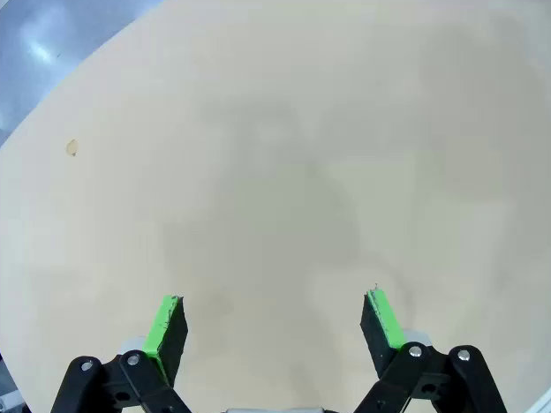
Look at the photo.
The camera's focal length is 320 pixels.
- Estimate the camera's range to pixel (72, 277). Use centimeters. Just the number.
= 26.8
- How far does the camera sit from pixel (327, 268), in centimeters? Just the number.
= 24.7
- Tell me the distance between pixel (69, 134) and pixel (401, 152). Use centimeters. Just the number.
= 33.2
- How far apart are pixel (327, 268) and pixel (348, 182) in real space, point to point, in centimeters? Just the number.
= 7.1
